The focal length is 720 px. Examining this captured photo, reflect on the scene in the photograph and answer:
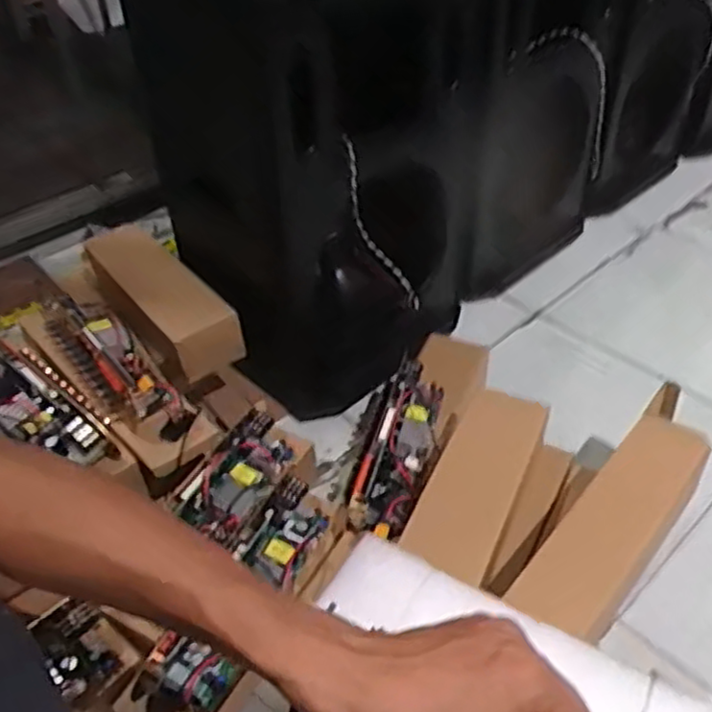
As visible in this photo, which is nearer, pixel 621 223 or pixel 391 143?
pixel 391 143

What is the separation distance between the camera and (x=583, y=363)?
1.164 meters

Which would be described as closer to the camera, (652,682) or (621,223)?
(652,682)

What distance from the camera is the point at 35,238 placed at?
1.278 meters

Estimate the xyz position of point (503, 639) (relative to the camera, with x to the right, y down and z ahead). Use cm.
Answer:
(6.4, 12.4, 31.3)

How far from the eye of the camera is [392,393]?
35.71 inches

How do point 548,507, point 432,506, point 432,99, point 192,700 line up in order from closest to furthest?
point 192,700 < point 432,506 < point 548,507 < point 432,99

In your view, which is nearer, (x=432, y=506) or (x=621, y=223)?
(x=432, y=506)

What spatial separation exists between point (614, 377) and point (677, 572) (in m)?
0.383

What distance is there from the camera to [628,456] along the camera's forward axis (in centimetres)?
75.5

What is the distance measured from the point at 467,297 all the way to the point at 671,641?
61.3cm

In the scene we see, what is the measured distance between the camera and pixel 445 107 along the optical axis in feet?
3.187

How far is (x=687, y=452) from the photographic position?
0.756m

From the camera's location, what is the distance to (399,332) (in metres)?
1.092

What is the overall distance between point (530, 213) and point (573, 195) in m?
0.095

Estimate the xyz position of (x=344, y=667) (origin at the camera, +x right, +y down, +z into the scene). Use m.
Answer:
(-0.005, 0.135, 0.311)

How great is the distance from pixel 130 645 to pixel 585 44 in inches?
39.95

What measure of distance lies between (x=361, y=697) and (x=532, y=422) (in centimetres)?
54.3

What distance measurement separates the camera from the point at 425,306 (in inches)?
43.31

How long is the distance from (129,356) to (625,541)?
0.600 meters

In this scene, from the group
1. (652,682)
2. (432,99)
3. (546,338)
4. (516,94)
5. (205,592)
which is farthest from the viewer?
(546,338)

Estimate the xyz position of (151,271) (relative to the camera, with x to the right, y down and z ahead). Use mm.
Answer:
(-308, -128, 1078)

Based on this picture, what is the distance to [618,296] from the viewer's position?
4.174ft
